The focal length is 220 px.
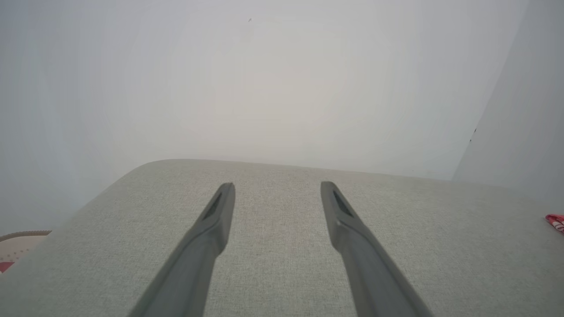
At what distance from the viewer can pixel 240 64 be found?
23.08 inches

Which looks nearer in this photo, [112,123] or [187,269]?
[187,269]

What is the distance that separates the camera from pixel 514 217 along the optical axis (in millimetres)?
414

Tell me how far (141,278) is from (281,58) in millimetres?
570

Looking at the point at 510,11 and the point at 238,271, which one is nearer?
the point at 238,271

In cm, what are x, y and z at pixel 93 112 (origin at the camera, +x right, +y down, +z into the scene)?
(-57.2, -17.0, 63.2)

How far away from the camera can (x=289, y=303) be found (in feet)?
0.76

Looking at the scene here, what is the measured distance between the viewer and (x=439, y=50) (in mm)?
587

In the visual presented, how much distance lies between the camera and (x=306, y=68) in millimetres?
598

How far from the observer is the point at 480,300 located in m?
0.25

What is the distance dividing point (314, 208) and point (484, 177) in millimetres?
858

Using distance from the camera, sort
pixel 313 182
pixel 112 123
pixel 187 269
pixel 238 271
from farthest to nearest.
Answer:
pixel 112 123 > pixel 313 182 > pixel 238 271 > pixel 187 269

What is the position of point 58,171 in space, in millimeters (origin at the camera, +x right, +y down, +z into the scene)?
(-772, 8, 709)

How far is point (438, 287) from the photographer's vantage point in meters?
0.26

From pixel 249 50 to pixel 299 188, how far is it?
400 mm

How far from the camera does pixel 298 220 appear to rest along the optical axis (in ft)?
1.12

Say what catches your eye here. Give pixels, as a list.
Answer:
- garment (556,221)

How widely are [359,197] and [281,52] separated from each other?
0.43 m
